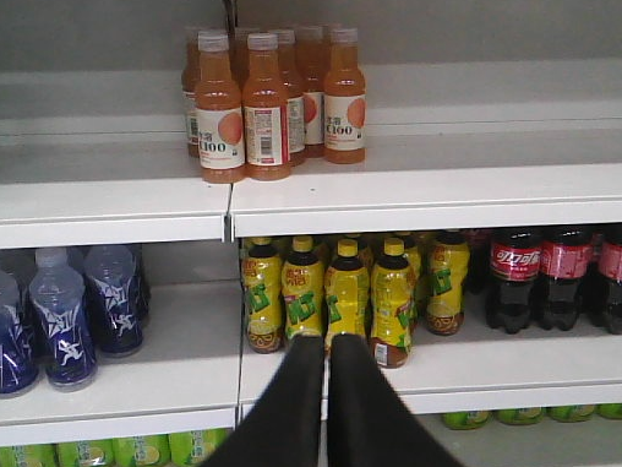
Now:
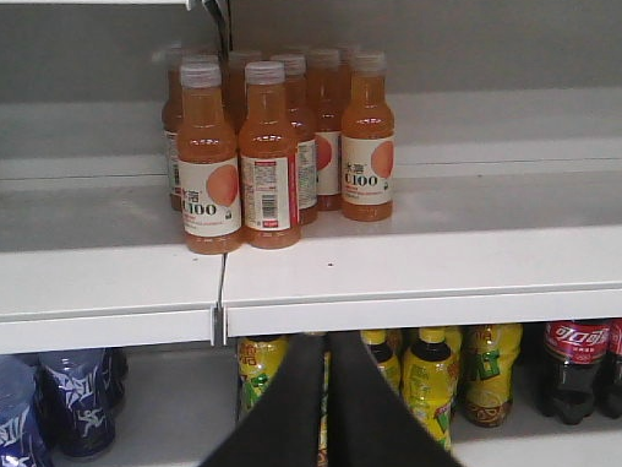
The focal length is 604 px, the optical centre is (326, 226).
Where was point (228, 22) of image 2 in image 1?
[234, 5]
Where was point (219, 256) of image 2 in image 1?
[227, 185]
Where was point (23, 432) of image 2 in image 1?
[75, 323]
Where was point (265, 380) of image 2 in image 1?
[264, 289]
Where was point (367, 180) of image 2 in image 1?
[344, 130]
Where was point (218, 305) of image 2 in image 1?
[227, 214]
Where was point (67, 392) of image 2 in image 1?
[107, 298]
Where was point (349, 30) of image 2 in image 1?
[332, 12]
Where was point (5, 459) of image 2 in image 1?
[61, 343]
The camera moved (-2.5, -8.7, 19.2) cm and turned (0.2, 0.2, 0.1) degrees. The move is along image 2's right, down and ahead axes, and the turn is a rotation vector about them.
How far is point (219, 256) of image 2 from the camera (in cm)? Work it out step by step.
Match in image 1: (227, 185)
Lens distortion: small
With the camera's turn undone = (227, 185) rotated by (-0.2, -0.2, -0.1) degrees = (225, 187)
Disparity in y = 187 - 256 = -69 px
Pixels from centre = 187 - 226 = -39 px
Depth = (focal length × move down - pixels from centre × move ahead) / disparity = (604 × (-8.7) - (-39) × 19.2) / (-69) = (-5254.8 - (-748.8)) / (-69) = -4506 / (-69) = 65.3 cm
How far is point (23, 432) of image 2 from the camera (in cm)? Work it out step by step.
Match in image 1: (75, 323)
Lens distortion: small
With the camera's turn undone = (75, 323) rotated by (-0.2, -0.2, -0.1) degrees = (73, 326)
Disparity in y = 326 - 432 = -106 px
Pixels from centre = 326 - 226 = 100 px
Depth = (focal length × move down - pixels from centre × move ahead) / disparity = (604 × (-8.7) - 100 × 19.2) / (-106) = (-5254.8 - 1920) / (-106) = -7174.8 / (-106) = 67.7 cm
